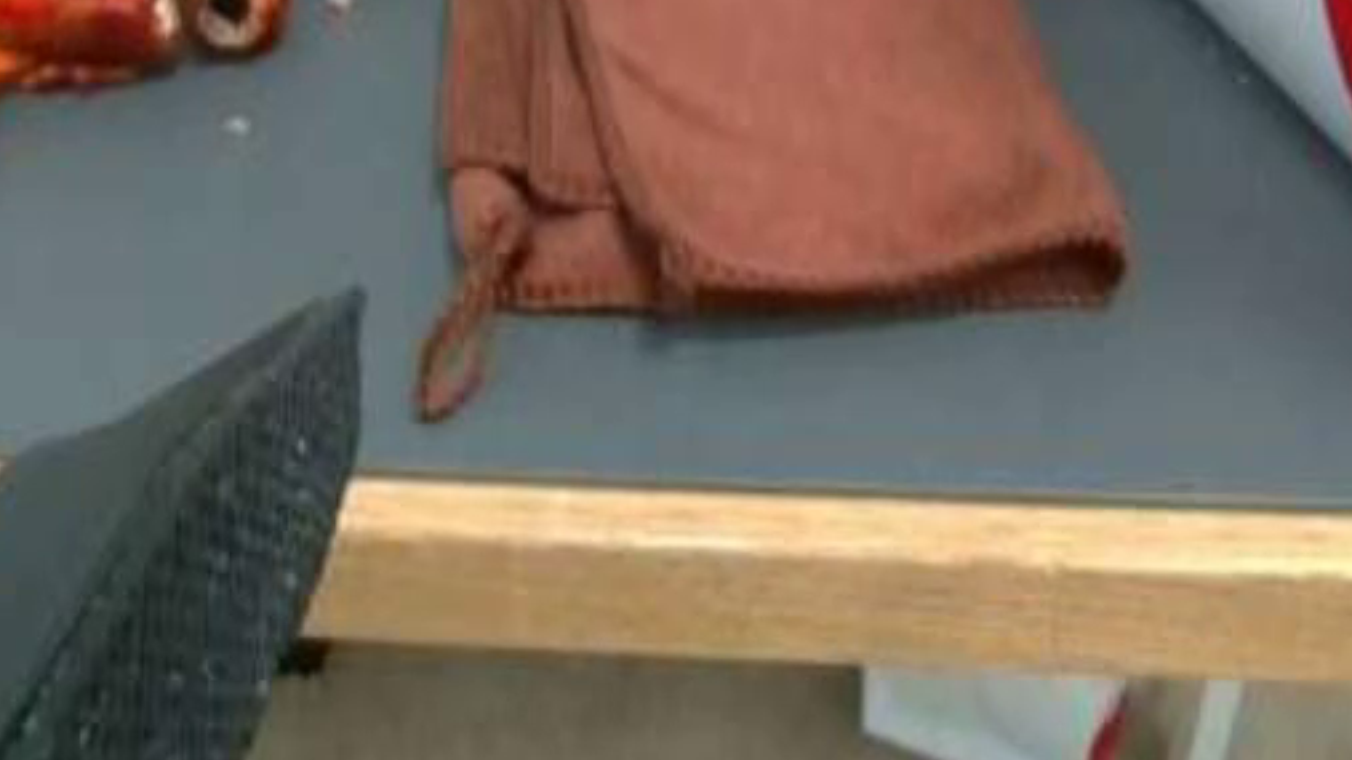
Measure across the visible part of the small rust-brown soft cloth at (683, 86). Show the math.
Physical size: about 15.3 cm
Edges: (440, 129), (1026, 27)
Apparent size = sqrt((1026 - 440)^2 + (129 - 27)^2) = 595 px
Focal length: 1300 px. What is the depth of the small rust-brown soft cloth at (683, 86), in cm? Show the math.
Depth = focal length * physical size / apparent size = 1300 * 15.3 / 595 = 33.4 cm
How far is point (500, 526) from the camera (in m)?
0.24
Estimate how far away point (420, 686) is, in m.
1.19
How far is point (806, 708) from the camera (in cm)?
116.0
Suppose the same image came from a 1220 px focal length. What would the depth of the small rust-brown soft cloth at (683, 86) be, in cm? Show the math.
Depth = focal length * physical size / apparent size = 1220 * 15.3 / 595 = 31.4 cm
